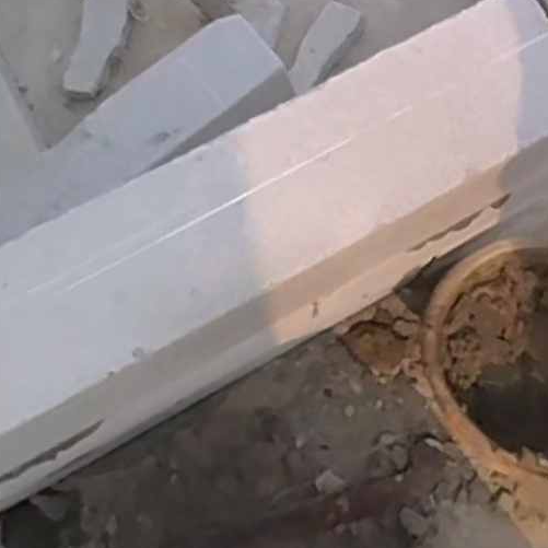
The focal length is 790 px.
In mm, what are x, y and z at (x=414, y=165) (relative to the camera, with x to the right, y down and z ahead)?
(85, -65, 470)

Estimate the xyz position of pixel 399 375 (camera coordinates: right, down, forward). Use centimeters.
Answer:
(16.8, 13.4, 105.9)

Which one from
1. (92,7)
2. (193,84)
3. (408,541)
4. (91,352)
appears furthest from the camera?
(92,7)

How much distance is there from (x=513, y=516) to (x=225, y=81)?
2.156ft

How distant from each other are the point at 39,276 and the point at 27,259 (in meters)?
0.012

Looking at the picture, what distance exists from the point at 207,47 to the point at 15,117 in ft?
1.068

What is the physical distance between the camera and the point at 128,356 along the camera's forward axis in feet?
1.502

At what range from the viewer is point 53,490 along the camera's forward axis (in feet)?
3.461

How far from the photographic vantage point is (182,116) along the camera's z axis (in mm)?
889

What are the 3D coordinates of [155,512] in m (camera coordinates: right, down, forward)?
(-0.150, 0.302, 1.044)

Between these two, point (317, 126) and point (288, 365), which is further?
point (288, 365)

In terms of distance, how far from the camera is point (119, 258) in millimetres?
460

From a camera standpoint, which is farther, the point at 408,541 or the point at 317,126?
the point at 408,541

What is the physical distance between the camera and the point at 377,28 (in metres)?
1.142

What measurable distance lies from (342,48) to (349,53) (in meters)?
0.020

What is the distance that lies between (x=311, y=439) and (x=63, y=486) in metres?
0.324

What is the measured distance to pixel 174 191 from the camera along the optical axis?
0.469 m

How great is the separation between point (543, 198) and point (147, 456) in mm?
644

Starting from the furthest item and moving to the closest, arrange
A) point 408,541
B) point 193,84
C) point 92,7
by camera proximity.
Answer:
1. point 92,7
2. point 408,541
3. point 193,84

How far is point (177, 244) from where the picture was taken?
45.9 centimetres

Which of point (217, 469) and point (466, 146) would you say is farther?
point (217, 469)

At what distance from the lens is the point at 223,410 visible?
1.061m

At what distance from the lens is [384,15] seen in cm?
115.1
